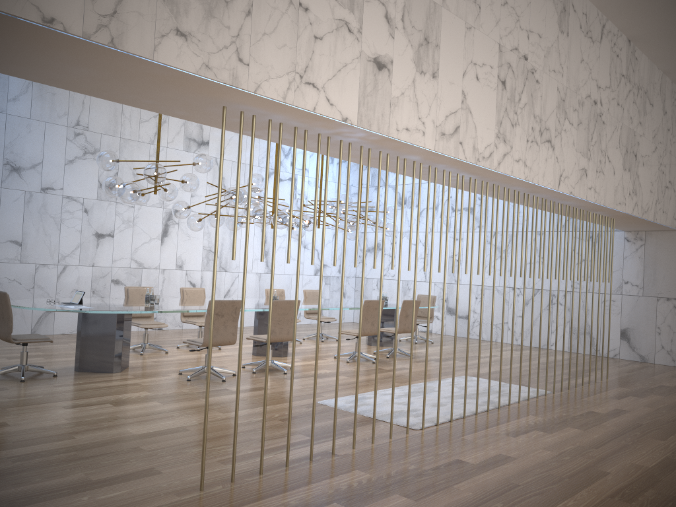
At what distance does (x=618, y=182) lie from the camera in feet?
27.2

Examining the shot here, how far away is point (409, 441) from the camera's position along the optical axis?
504 cm

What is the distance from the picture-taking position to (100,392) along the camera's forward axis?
6.23 m

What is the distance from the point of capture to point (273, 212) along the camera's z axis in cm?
954

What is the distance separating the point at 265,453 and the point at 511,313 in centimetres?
959

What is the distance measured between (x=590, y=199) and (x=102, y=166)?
6.42 meters

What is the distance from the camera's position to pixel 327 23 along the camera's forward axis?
404 centimetres

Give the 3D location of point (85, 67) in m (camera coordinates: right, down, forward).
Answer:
(-1.42, -1.05, 3.28)

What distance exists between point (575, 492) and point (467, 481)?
0.73m

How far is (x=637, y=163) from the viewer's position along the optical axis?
886cm

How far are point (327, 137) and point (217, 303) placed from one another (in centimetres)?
334

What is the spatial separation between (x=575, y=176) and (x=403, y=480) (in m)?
4.69

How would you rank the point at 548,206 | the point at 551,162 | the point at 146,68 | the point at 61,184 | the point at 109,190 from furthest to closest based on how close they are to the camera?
the point at 61,184, the point at 548,206, the point at 109,190, the point at 551,162, the point at 146,68

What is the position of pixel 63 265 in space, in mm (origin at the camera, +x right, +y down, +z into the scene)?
(-4961, 209, 10589)

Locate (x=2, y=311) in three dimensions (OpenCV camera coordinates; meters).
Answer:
(-3.80, 0.66, 6.63)

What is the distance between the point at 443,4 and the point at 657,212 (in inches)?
257

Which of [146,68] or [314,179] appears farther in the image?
[314,179]

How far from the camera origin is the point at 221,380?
720cm

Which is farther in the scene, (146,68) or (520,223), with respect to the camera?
(520,223)

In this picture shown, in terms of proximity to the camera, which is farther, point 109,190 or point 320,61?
point 109,190

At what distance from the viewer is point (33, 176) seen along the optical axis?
1017 cm

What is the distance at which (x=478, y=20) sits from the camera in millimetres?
5478

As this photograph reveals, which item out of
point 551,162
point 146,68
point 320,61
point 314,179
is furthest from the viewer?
point 314,179
